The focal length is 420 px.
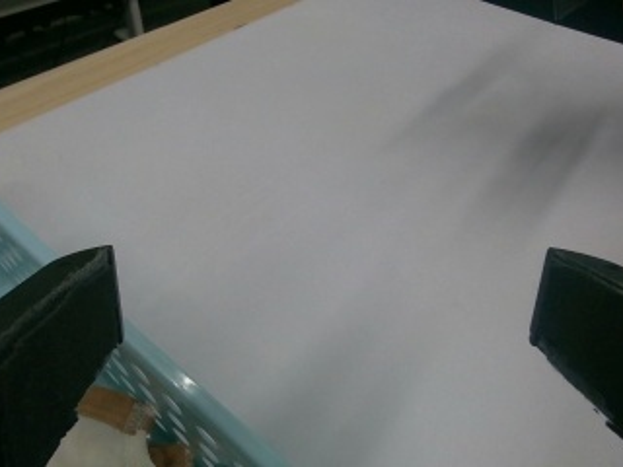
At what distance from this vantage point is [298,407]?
20.1cm

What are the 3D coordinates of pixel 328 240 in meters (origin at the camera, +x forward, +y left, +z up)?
(0.270, -0.010, -0.004)

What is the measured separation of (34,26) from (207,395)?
2162 millimetres

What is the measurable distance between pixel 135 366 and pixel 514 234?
25.0cm

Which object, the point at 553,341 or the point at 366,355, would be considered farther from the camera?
the point at 366,355

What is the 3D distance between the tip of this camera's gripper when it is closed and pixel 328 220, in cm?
16.7

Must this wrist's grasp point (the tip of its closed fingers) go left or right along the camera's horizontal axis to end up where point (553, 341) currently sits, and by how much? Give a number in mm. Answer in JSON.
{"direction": "right", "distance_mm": 43}

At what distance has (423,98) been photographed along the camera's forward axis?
1.267 ft

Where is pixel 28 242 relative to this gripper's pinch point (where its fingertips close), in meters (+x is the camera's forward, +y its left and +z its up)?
(0.032, 0.105, 0.004)

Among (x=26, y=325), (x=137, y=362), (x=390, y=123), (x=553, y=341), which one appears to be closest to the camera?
(x=26, y=325)

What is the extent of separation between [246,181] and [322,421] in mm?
167

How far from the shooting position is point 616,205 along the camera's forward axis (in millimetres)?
315

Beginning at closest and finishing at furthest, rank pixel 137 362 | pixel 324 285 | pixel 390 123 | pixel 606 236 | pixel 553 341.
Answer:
pixel 553 341 → pixel 137 362 → pixel 324 285 → pixel 606 236 → pixel 390 123

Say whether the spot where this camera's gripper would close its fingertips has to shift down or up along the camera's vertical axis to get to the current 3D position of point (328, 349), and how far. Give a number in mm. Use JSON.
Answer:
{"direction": "down", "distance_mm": 53}

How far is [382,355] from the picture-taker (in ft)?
0.731

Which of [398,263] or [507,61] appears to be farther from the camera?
[507,61]

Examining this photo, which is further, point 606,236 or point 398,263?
point 606,236

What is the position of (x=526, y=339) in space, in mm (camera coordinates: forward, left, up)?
(238, -118, -58)

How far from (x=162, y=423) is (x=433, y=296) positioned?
160 mm

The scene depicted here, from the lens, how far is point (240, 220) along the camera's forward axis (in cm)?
27.3

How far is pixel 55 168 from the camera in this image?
0.950ft

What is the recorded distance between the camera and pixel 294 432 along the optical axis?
194 millimetres

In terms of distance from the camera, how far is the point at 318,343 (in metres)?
0.223

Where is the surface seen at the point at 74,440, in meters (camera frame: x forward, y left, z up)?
(0.163, 0.095, -0.083)

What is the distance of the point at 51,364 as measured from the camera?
6.1cm

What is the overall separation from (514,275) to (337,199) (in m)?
0.121

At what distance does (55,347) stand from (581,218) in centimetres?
32.5
